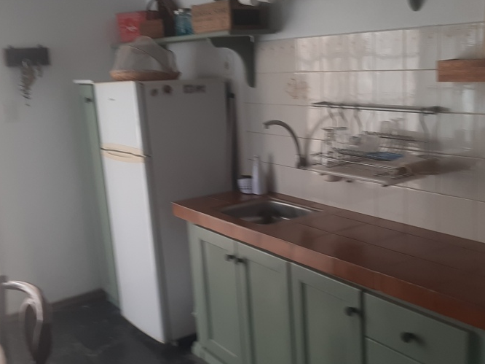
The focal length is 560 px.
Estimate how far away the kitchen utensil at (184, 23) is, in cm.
296.0
